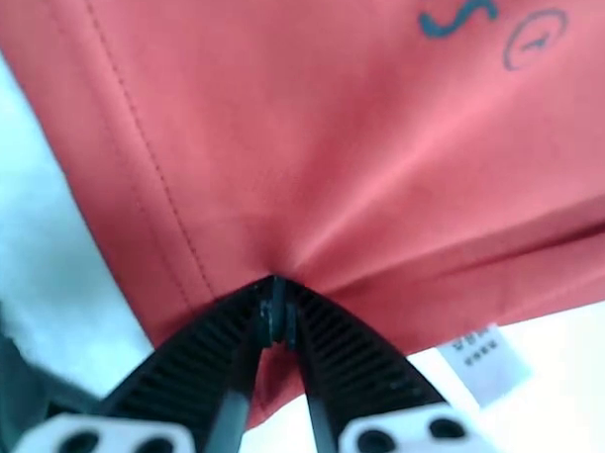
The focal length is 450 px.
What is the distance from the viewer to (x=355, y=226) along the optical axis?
0.424 feet

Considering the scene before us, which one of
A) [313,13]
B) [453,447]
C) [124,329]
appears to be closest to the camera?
[453,447]

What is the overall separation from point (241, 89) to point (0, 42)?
0.051 meters

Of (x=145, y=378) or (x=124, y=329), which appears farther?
(x=124, y=329)

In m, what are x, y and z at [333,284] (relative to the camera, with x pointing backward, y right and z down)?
(-0.137, 0.009, 0.018)

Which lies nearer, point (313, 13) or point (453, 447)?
point (453, 447)

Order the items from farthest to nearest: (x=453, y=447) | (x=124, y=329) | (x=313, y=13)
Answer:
(x=124, y=329) → (x=313, y=13) → (x=453, y=447)

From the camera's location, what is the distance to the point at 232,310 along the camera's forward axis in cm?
11.4

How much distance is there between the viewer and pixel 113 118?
0.103m

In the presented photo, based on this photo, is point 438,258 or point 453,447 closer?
point 453,447

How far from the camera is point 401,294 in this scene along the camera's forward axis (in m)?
0.145

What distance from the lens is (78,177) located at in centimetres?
10.9

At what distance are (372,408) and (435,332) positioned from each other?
0.236 ft

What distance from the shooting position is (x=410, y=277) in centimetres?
14.4

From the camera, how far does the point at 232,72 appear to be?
0.342ft

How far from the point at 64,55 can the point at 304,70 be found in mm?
52

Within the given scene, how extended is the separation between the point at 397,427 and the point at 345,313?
38mm

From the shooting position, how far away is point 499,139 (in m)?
0.127

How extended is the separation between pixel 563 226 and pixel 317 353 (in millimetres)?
97

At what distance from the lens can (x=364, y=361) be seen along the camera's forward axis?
0.312 ft

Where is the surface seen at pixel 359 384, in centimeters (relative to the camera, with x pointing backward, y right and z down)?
(-8.9, 1.1, 3.1)

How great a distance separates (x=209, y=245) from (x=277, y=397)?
0.055 metres

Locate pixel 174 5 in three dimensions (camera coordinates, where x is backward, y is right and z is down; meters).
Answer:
(-0.096, -0.027, -0.047)
